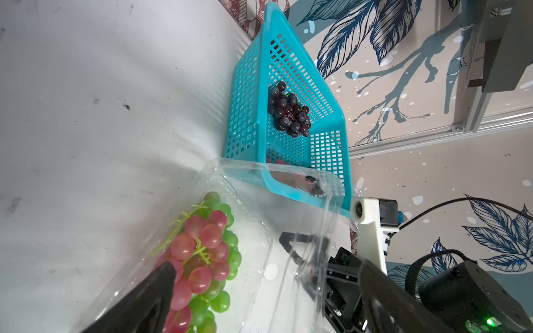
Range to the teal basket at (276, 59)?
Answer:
About 13 in.
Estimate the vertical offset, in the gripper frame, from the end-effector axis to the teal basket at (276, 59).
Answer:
4 in up.
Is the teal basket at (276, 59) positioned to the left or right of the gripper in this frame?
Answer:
Right.
